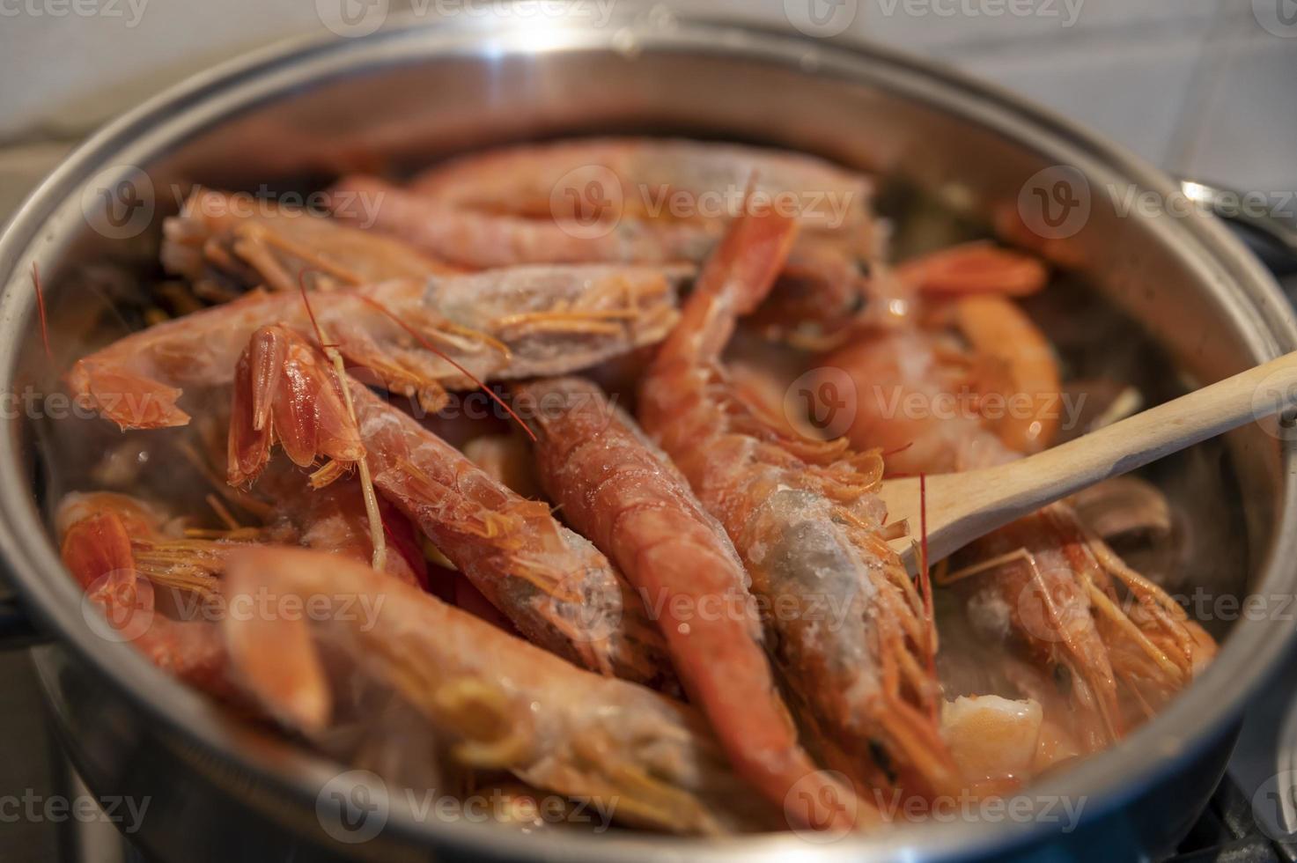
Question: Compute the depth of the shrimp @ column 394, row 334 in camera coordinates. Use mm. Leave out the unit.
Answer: 304

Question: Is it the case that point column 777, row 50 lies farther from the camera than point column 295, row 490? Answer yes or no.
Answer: yes

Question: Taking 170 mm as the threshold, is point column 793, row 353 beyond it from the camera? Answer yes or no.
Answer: yes

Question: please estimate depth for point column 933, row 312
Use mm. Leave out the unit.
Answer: 380

